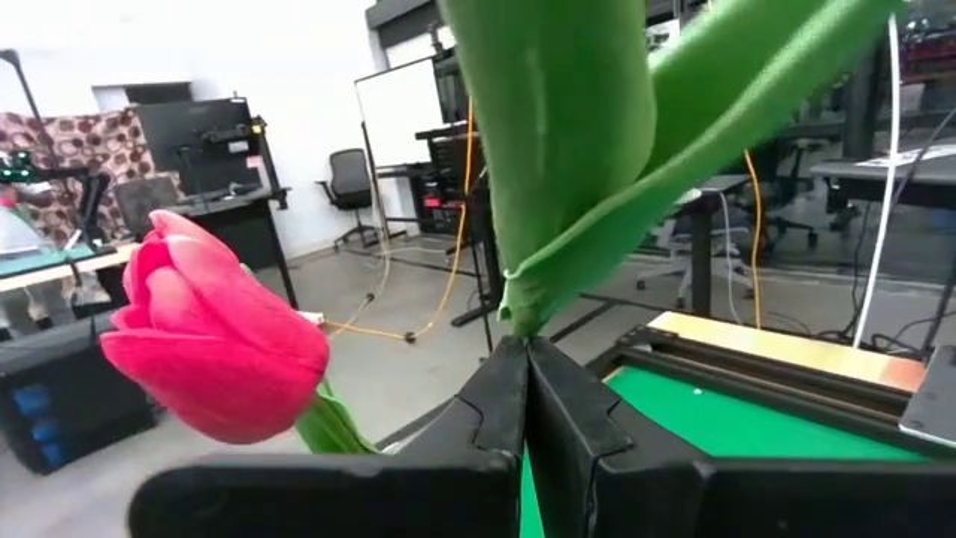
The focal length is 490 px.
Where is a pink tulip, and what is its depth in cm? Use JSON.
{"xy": [211, 342], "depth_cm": 8.9}
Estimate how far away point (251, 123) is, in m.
2.49
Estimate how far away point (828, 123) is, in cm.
281.5
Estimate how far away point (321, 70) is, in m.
4.68
